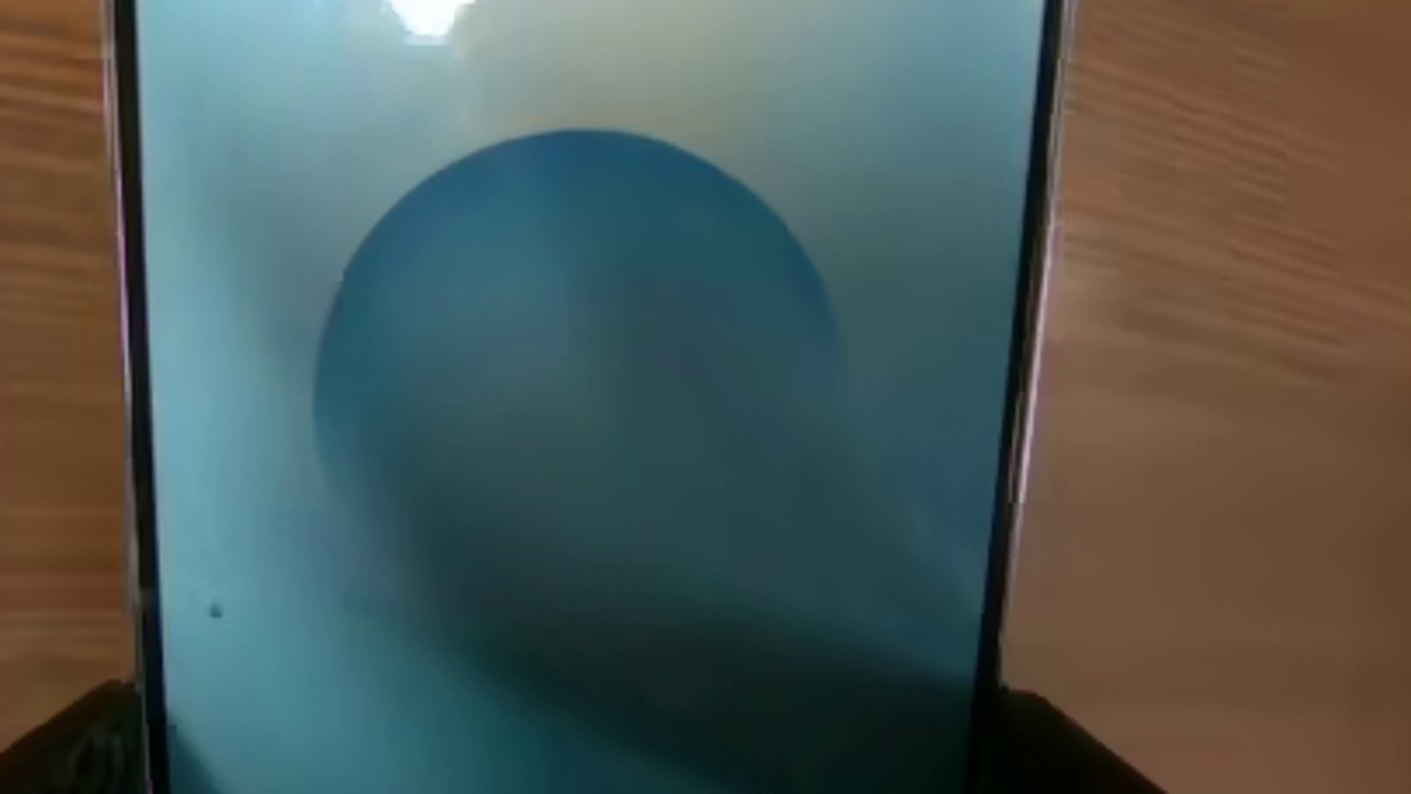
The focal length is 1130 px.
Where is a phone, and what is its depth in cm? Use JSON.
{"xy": [591, 19], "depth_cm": 7.7}
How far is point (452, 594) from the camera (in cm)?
8.4
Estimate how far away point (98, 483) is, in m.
0.136
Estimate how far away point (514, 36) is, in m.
0.078
